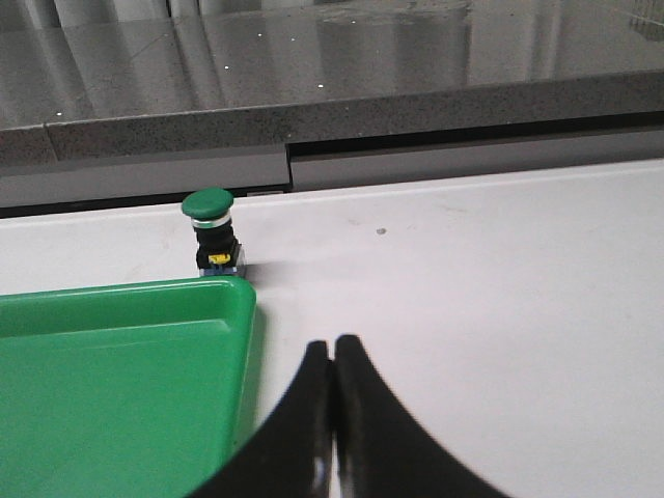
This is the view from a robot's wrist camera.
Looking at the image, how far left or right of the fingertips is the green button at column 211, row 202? It's 9.1 cm left.
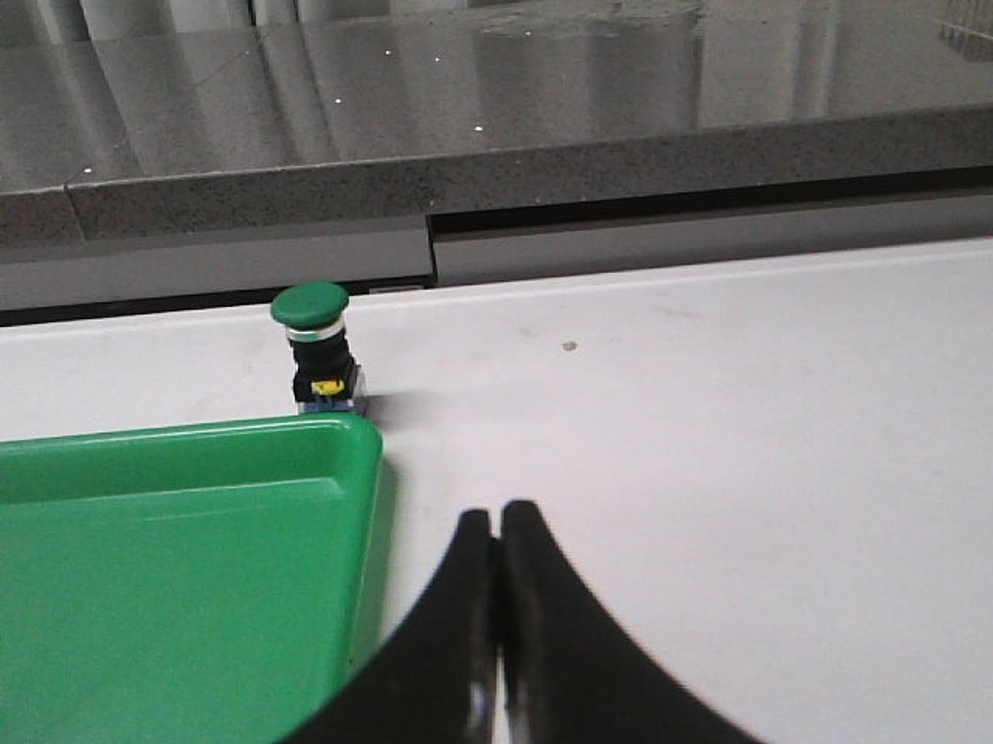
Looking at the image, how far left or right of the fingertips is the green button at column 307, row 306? It's 9.5 cm left.
